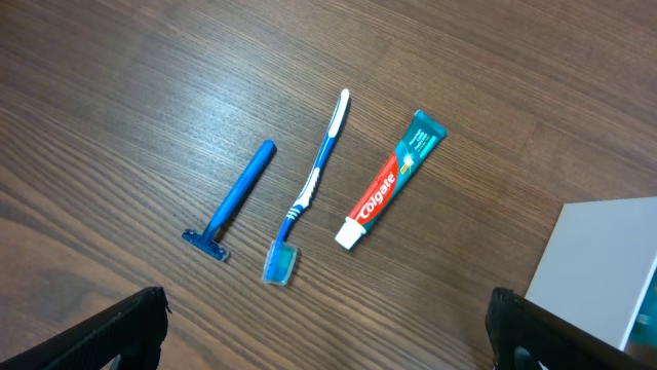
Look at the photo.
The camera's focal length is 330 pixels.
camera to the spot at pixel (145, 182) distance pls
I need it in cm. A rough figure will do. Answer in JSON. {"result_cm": 30}
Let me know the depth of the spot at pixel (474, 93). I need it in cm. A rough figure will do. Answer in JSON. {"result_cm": 32}
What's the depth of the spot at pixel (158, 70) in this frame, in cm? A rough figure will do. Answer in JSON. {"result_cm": 31}
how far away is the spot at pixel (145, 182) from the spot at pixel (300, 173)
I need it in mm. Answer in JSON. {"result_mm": 140}
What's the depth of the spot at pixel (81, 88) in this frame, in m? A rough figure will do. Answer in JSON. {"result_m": 0.31}
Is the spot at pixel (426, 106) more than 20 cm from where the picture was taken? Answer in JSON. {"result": true}
